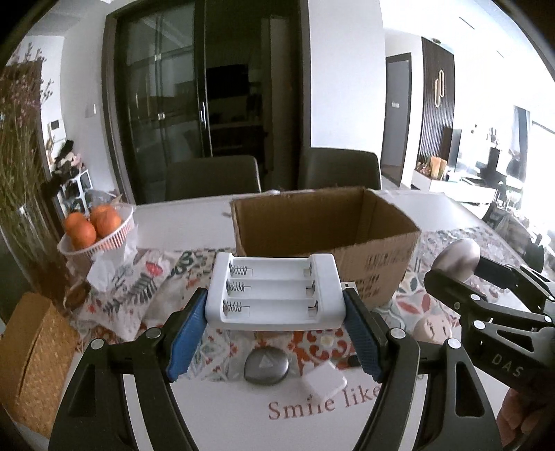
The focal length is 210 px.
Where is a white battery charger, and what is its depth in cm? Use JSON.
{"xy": [278, 295], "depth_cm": 11.6}
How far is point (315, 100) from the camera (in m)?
1.228
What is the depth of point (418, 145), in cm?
217.2
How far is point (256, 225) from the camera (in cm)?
33.7
